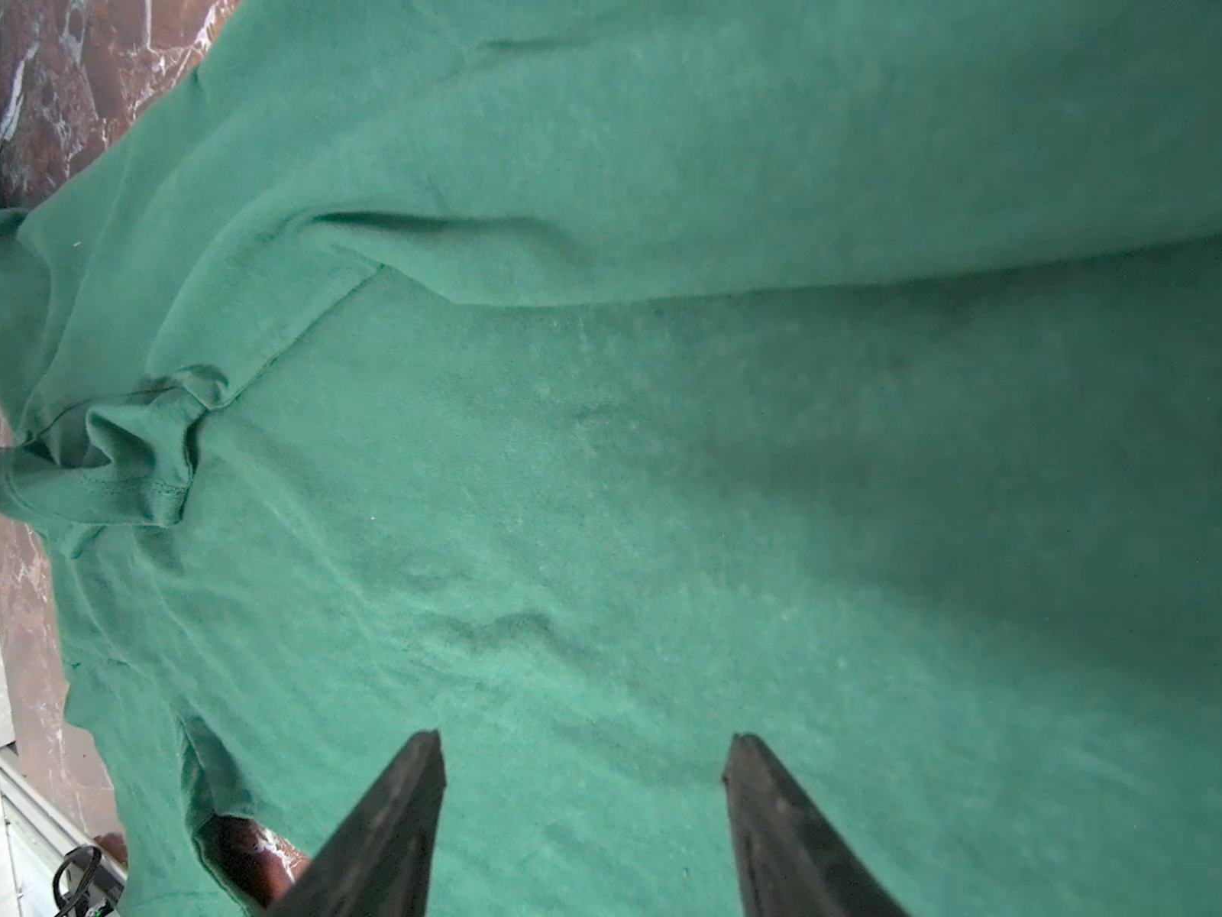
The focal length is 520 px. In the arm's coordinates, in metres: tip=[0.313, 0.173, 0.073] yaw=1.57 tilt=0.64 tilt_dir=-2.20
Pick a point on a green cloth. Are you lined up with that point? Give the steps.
Green cloth: pixel (884, 488)
Where the gripper would land if lowered straight down: (685, 628)
Error right in the picture ≈ 0.047 m
Error up in the picture ≈ 0.041 m
Picture right, in the arm's axes = (cos(yaw), sin(yaw)) = (cos(1.57), sin(1.57)) = (0.001, 1.000)
Picture up, in the arm's axes = (-sin(yaw), cos(yaw)) = (-1.000, 0.001)
Move = error right × picture right + error up × picture up = 0.047 × (0.001, 1.000) + 0.041 × (-1.000, 0.001) = (-0.041, 0.047) m
New position = tip + move = (0.313, 0.173) + (-0.041, 0.047) = (0.272, 0.220) m
Distance to move = √((-0.041)² + 0.047²) = 0.062 m
Lined up (within 0.02 m)? 0.062 ≥ 0.02, so no
